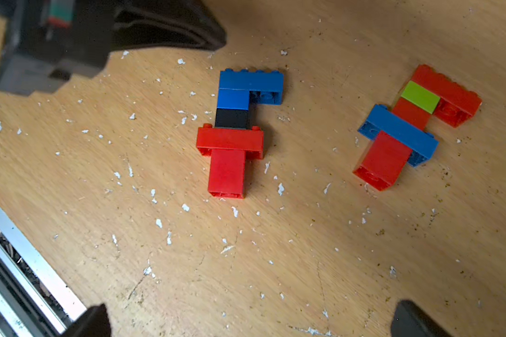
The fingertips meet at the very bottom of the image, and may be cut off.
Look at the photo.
The distance from the gripper fingertips to the lime green brick @ x=416, y=92 is what in cm?
=> About 27.4 cm
From fingertips to the lego @ x=459, y=102, what's the distance in cm?
=> About 29.2 cm
